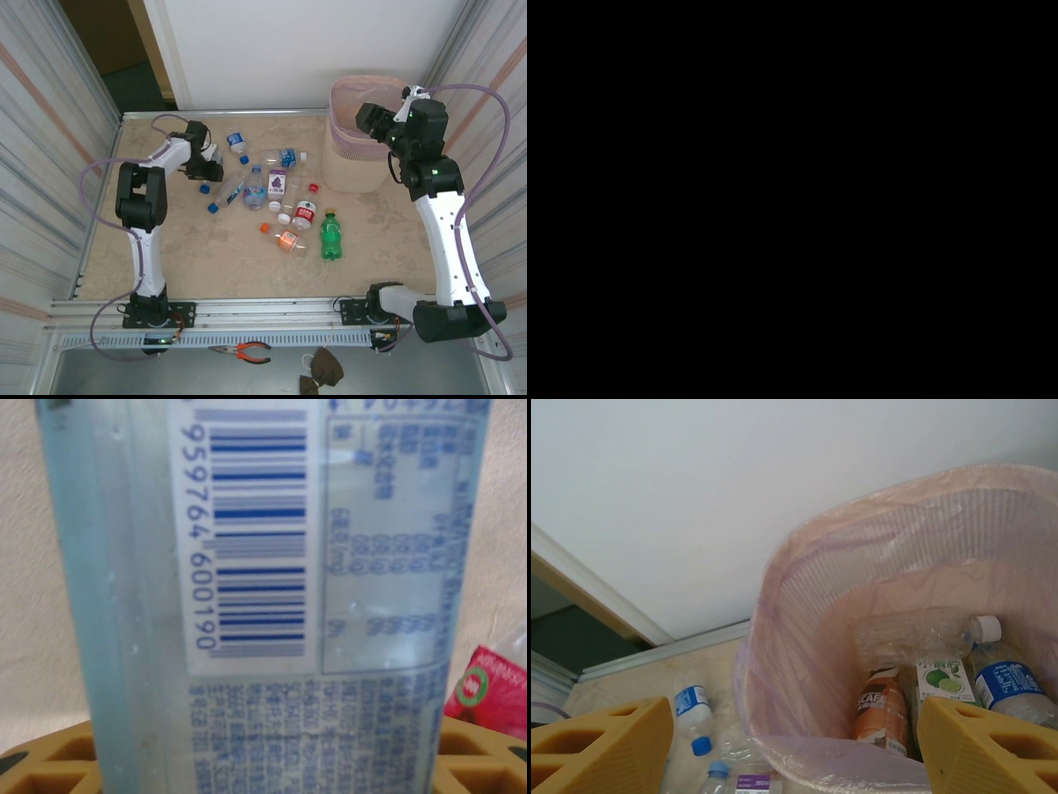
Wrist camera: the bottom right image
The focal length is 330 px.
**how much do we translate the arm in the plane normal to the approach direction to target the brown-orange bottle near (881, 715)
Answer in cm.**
Just 9.2 cm to the right and 20.0 cm down.

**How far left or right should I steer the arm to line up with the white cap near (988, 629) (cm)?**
It's 21.9 cm to the right.

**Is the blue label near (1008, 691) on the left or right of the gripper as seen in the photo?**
Confirmed: right.

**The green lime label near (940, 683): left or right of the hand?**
Right, I think.

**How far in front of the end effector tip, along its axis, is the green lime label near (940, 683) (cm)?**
Approx. 20.9 cm.

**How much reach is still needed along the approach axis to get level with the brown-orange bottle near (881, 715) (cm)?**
About 18.3 cm, forward only.

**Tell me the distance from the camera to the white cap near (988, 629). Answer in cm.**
It's about 36.6 cm away.

